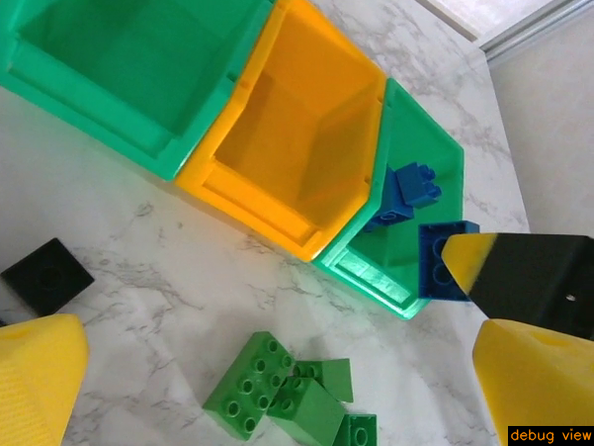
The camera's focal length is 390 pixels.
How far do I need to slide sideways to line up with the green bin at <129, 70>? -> Left 11.4 cm.
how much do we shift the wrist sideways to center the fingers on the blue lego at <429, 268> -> Right 9.5 cm.
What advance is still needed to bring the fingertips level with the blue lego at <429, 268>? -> 13.3 cm.
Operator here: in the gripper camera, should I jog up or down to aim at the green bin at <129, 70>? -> Up.
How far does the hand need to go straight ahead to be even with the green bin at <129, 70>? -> 23.1 cm.
